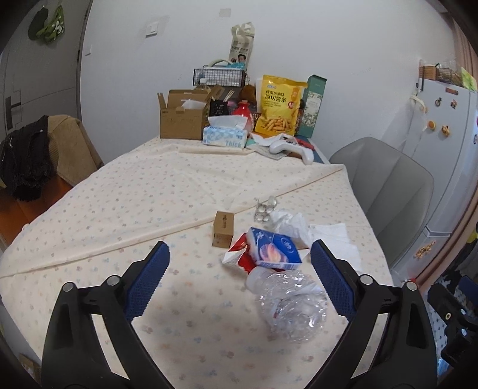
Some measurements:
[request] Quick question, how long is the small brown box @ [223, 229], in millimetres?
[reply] 55 millimetres
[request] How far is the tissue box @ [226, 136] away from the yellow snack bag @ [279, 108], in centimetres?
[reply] 35.3 centimetres
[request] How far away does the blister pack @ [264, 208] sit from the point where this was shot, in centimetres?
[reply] 29.9 centimetres
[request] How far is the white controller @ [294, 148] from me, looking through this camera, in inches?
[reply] 23.2 inches
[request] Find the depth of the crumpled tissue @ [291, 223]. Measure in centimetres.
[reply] 25.7 centimetres
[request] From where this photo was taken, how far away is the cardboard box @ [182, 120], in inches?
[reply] 23.2 inches
